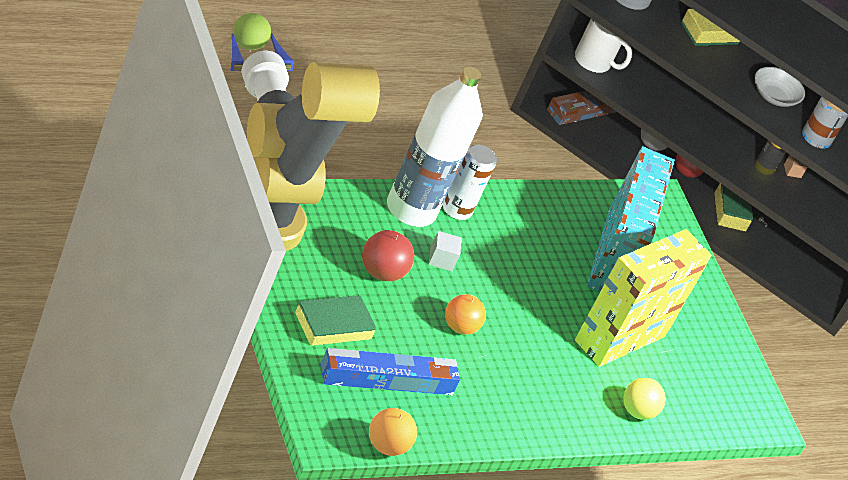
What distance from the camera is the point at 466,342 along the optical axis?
13.648ft

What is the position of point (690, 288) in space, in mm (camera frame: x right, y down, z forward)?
(432, 79, 4228)

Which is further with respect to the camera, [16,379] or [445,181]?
[16,379]

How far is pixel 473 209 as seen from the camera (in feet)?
14.26

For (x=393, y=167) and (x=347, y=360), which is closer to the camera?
(x=347, y=360)

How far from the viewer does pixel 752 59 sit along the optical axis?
538.6 cm

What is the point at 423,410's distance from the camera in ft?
13.21

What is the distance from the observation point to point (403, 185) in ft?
14.01

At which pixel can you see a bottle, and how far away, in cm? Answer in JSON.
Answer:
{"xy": [437, 151], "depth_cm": 419.2}

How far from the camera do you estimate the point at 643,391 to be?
4121mm

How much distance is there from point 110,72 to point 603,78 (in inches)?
40.41

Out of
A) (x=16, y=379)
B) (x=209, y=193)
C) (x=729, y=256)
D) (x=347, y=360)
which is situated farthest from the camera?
(x=729, y=256)

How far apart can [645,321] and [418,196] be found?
0.42 meters

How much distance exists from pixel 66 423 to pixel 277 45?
709 mm

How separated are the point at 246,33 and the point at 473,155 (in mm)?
422

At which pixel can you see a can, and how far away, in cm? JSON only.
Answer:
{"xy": [469, 182], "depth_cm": 428.9}

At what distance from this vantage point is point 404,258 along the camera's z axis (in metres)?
4.15

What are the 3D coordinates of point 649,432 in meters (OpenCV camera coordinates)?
(0.359, 0.306, 4.150)

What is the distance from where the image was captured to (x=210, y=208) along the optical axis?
3.65m
